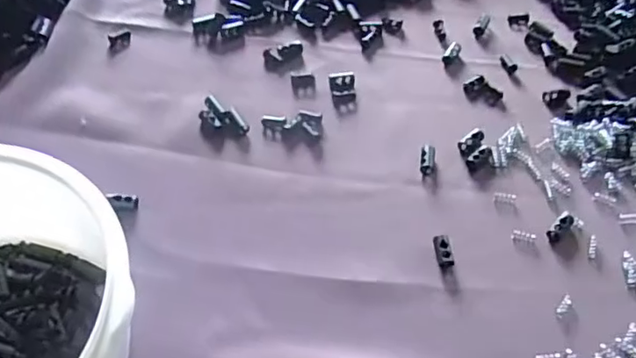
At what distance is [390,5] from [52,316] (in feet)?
1.10

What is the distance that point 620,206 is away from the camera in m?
0.36

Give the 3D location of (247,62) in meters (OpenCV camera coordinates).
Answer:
(-0.051, -0.084, 0.426)

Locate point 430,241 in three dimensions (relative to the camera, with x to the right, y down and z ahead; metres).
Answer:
(0.066, 0.037, 0.344)

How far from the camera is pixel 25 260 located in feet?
1.03

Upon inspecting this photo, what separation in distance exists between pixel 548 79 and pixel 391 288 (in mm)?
210

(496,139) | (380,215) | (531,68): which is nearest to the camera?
(380,215)

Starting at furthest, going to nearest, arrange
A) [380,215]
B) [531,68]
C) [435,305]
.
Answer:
[531,68] > [380,215] > [435,305]

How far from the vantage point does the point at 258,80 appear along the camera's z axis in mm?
416

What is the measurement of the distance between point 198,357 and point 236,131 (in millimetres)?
151

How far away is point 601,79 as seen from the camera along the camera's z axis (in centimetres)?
42.3

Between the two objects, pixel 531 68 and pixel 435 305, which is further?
pixel 531 68

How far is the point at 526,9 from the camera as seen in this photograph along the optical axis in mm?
471

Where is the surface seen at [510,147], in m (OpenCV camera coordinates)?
(0.127, -0.021, 0.389)

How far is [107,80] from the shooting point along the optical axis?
1.346 feet

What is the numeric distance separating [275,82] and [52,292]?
20.0cm

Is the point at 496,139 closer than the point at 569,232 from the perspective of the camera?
No

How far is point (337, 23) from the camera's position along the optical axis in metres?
0.45

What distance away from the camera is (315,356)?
11.84 inches

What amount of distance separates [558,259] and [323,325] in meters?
0.14

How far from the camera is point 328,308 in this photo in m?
0.32

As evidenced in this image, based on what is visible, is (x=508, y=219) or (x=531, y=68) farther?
(x=531, y=68)

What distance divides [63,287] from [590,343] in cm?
27.8
